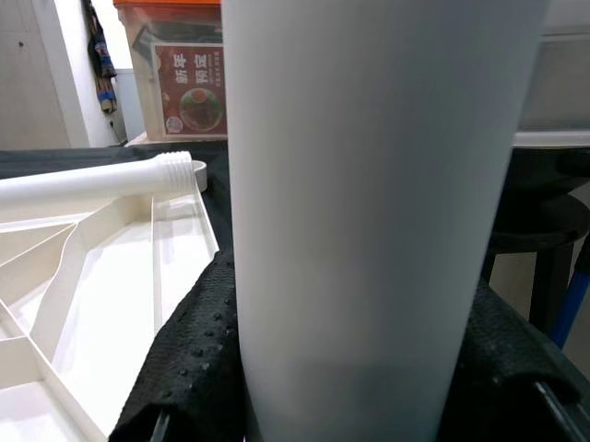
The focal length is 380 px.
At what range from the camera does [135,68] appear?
2.541 feet

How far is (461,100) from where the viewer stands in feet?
0.159

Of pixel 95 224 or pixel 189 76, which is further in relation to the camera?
pixel 189 76

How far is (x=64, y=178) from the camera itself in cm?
37.3

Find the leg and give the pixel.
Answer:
(383, 212)

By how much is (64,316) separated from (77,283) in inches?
1.61

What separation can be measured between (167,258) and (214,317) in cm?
25.0

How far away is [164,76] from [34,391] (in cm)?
73.0

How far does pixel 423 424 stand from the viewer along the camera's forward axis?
0.060 meters

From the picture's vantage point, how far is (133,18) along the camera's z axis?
28.98 inches

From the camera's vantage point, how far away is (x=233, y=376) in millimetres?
60

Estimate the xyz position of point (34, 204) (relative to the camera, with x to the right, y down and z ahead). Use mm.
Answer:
(-256, -15, 363)

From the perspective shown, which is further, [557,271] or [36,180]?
[557,271]

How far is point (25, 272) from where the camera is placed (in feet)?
0.893

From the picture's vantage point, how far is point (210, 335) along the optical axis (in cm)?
6.0

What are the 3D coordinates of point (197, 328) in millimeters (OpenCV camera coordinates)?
(-16, 18, 61)

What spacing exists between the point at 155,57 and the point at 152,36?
1.56 inches
